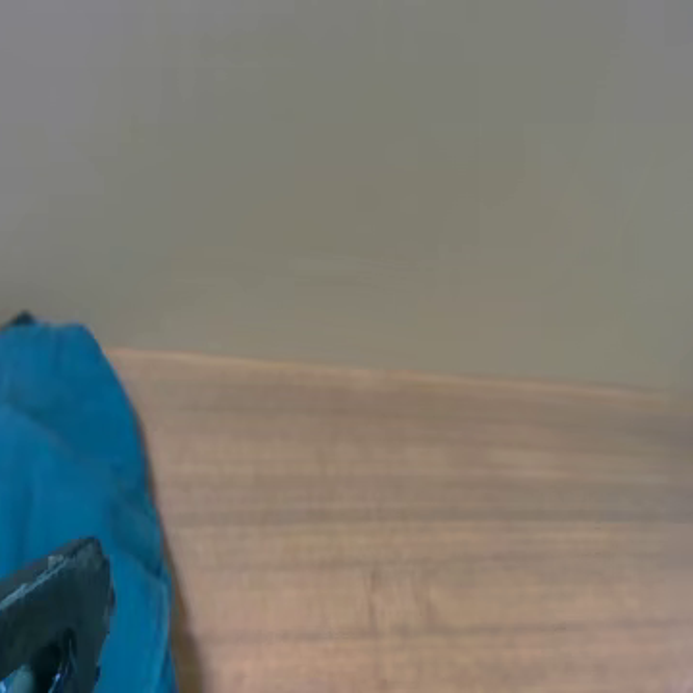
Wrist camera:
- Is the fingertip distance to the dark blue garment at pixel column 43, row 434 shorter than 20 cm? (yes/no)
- No
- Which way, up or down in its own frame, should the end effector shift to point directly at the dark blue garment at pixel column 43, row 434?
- Down
